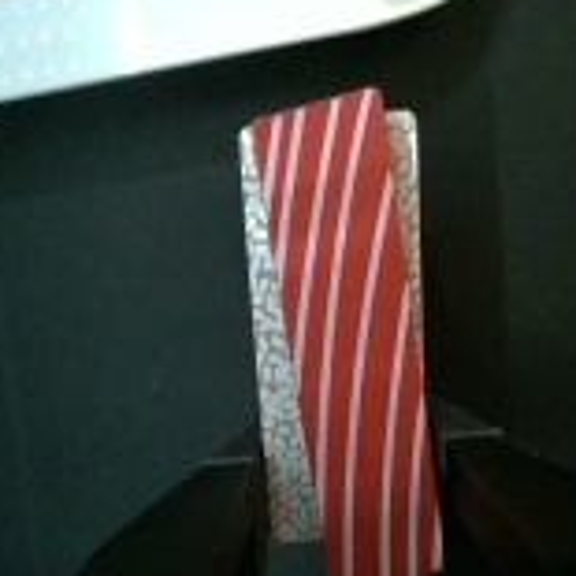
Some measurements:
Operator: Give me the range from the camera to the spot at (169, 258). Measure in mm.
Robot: 196 mm
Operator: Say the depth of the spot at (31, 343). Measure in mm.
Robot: 207 mm
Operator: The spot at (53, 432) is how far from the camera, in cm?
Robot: 20.9 cm
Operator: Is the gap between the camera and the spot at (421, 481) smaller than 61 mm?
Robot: nope
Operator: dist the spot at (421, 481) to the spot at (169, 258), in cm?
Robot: 11.1 cm
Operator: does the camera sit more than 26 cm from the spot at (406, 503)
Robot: nope
